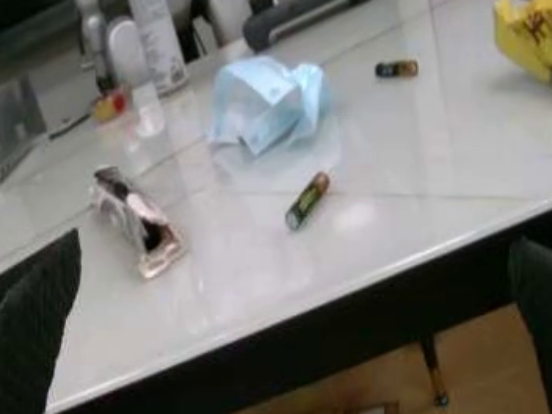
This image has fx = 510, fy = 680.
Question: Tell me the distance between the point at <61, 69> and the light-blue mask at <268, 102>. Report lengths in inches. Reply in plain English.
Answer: The real-world distance between the point at <61, 69> and the light-blue mask at <268, 102> is approximately 95in.

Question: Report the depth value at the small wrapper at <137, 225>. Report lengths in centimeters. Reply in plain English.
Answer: In camera coordinates, the small wrapper at <137, 225> has a depth of 34cm.

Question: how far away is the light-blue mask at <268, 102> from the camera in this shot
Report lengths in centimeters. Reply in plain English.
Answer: From the lens, the light-blue mask at <268, 102> is about 39cm away.

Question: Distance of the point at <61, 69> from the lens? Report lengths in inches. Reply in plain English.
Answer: The distance from the camera to the point at <61, 69> is 98in.

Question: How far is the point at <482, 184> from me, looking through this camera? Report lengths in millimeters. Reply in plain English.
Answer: The point at <482, 184> lies at roughly 284mm from the camera.

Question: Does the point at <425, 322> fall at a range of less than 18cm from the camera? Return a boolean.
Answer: false

